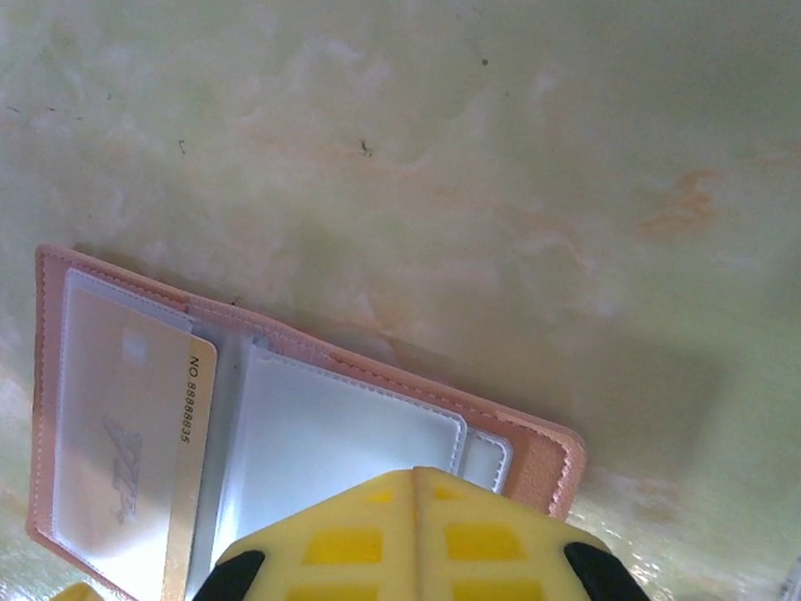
Query: Would nudging the camera rightward bring the wallet at (195,420) closer to the middle of the view?
Result: no
Query: If this photo were cropped to just its left half, would most of the tan-gold credit card at (202,363) survive the crop?
Result: yes
Query: Left or right: which direction should I push the wallet at (195,420) to close its gap with the photo's centre line?
Result: right
